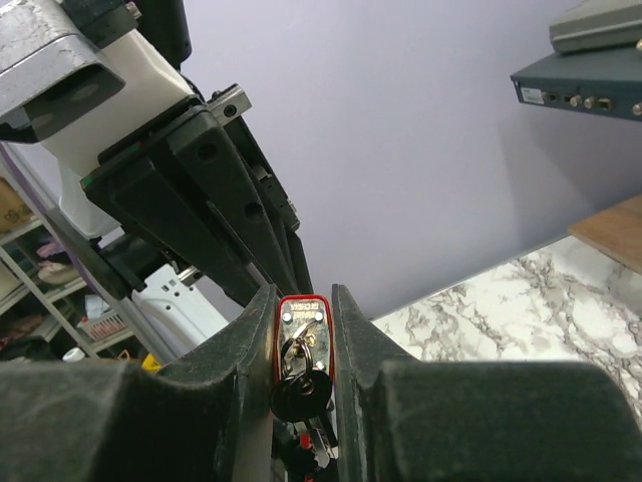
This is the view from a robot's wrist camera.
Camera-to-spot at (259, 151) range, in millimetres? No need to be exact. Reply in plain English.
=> The distance from the camera to the spot at (259, 151) is 207 millimetres.
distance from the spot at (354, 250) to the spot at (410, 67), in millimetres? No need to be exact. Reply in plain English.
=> As the crow flies, the spot at (354, 250) to the spot at (410, 67) is 325 millimetres.
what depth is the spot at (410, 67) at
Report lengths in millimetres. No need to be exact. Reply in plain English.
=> Along the camera's viewing axis, the spot at (410, 67) is 617 millimetres out.
